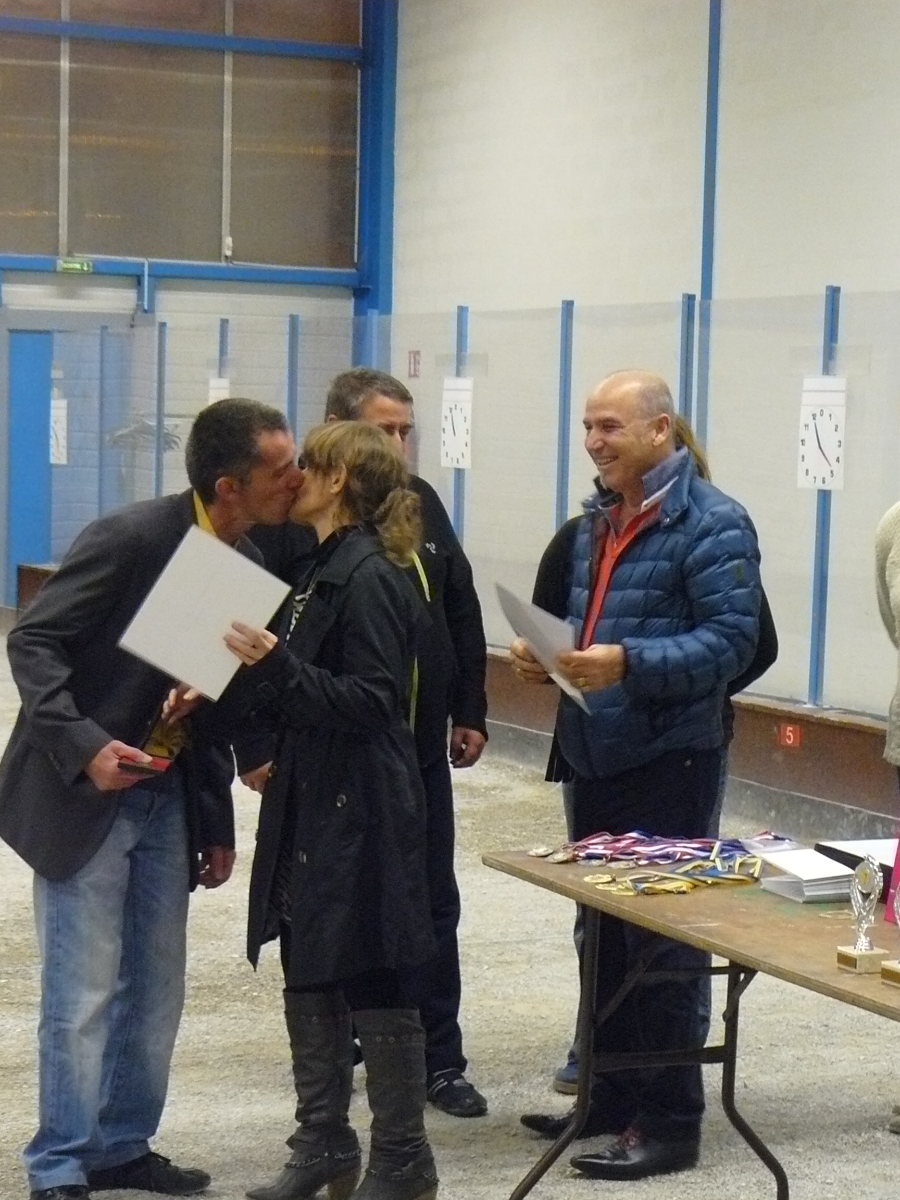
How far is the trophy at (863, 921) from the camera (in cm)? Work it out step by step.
Endpoints: (876, 862), (854, 972)
Real size ≈ 17.9 cm
Size in pixels = √((876 - 854)² + (972 - 862)²) = 112 px
Focal length ≈ 2820 px
Distance = focal length · real size / size in pixels = 2820 · 17.9 / 112 = 450.7 cm
